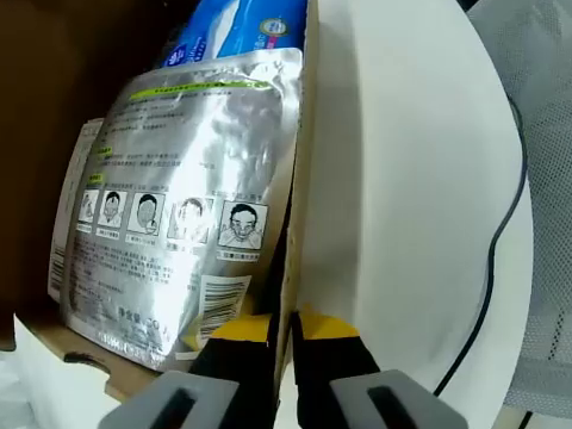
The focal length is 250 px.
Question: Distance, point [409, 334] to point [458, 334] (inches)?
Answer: I'd say 1.5 in.

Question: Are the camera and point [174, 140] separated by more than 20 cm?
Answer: Nope

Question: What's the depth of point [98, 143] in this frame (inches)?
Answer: I'd estimate 4.3 in.

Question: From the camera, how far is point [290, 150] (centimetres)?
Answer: That's 9.9 cm.

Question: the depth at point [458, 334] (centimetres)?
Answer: The camera is 12.4 cm from point [458, 334].

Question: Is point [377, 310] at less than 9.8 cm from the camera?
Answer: Nope

